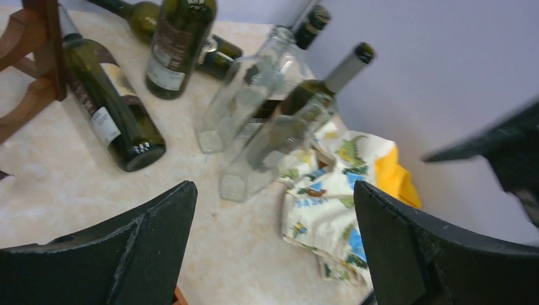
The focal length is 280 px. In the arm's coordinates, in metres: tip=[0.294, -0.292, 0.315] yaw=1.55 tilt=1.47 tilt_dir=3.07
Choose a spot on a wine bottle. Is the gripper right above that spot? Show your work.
Wine bottle: pixel (124, 127)
Where the gripper would land: (164, 274)
Error right in the image ≈ -0.102 m
Error up in the image ≈ 0.164 m
Image right, in the arm's axes = (cos(yaw), sin(yaw)) = (cos(1.55), sin(1.55)) = (0.021, 1.000)
Image up, in the arm's axes = (-sin(yaw), cos(yaw)) = (-1.000, 0.021)
Move = error right × image right + error up × image up = -0.102 × (0.021, 1.000) + 0.164 × (-1.000, 0.021) = (-0.166, -0.099) m
Target = tip + move = (0.294, -0.292) + (-0.166, -0.099) = (0.128, -0.391) m
Distance to move = √((-0.166)² + (-0.099)²) = 0.193 m
Lined up (within 0.02 m)? 0.193 ≥ 0.02, so no
